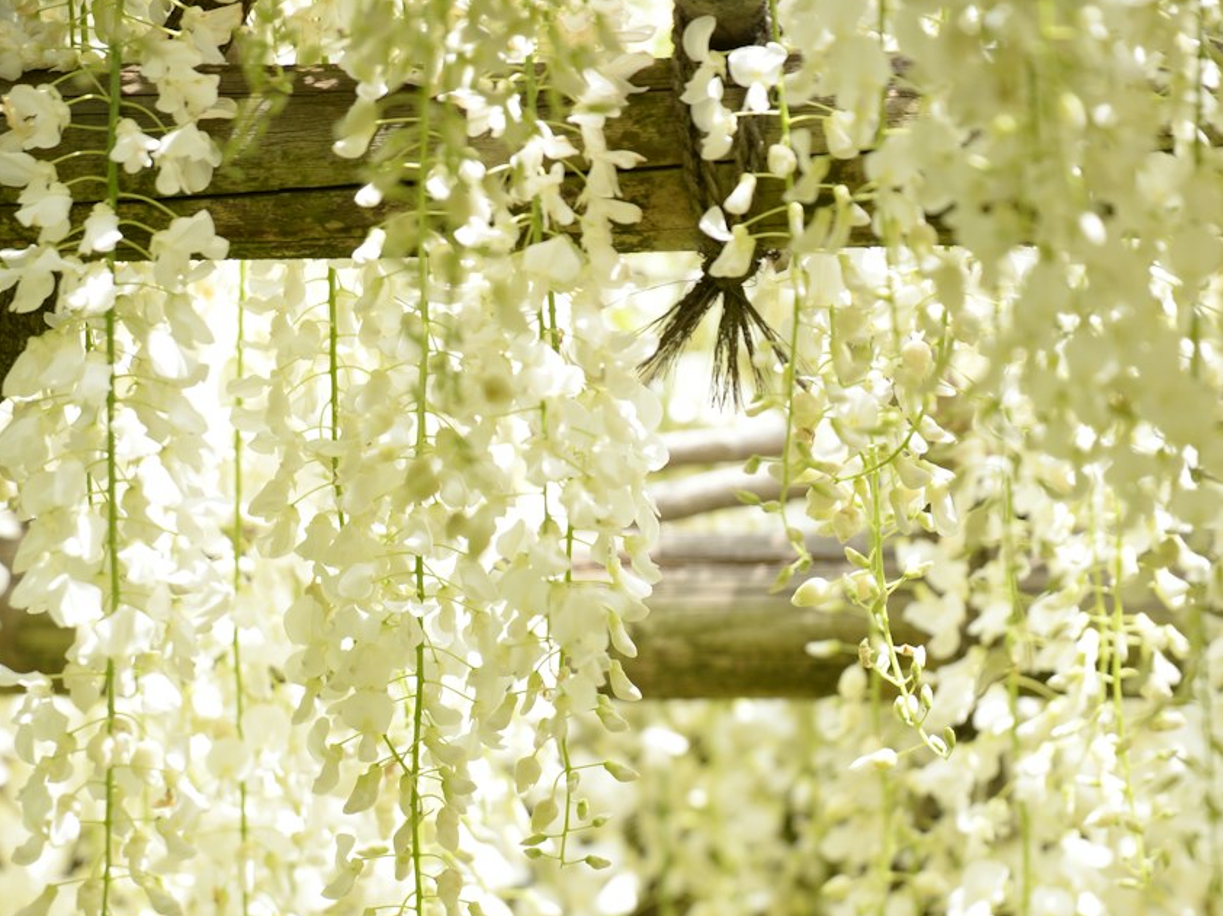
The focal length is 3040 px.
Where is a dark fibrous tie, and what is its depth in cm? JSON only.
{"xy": [713, 291], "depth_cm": 135.9}
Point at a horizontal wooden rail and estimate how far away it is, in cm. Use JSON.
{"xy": [673, 642], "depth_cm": 189.7}
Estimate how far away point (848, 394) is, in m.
1.361
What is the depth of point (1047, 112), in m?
1.105
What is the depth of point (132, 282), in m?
1.316
